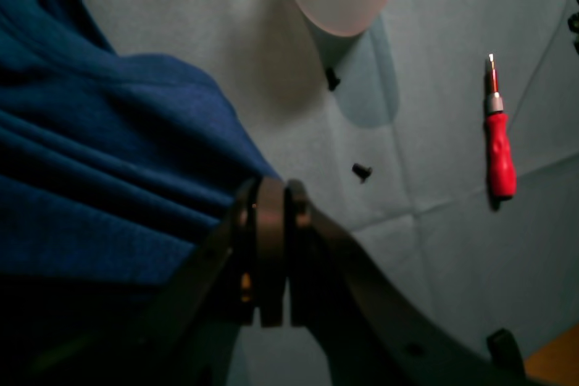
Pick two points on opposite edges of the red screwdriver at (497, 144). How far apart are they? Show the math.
Real size ~ 13.4 cm
Opposite edges: (486, 69), (505, 198)
Size in the image = sqrt((505 - 486)**2 + (198 - 69)**2) = 130 px
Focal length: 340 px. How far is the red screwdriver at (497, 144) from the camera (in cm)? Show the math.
Distance from the camera = focal length * real size / size in the image = 340 * 13.4 / 130 = 35.0 cm
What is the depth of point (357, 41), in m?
0.279
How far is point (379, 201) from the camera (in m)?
0.274
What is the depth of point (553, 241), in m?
0.367
